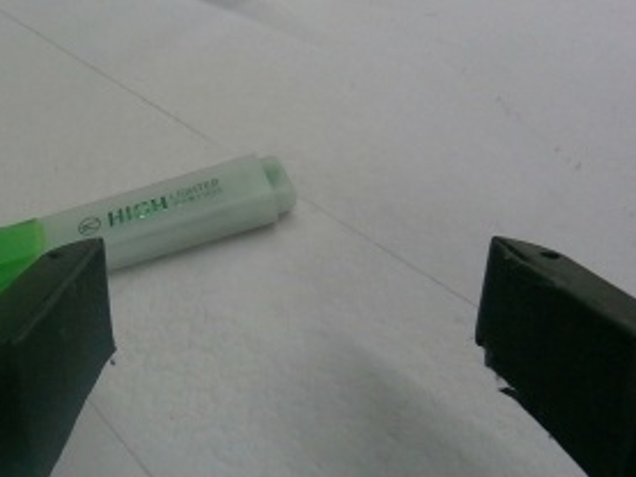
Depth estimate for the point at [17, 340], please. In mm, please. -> 59 millimeters
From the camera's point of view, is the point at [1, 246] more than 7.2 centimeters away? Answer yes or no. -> yes
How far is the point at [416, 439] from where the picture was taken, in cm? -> 12.7 centimeters
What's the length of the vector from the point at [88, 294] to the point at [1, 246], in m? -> 0.082 meters
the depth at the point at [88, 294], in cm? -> 8.2 centimeters
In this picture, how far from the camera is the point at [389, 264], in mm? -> 158 millimeters
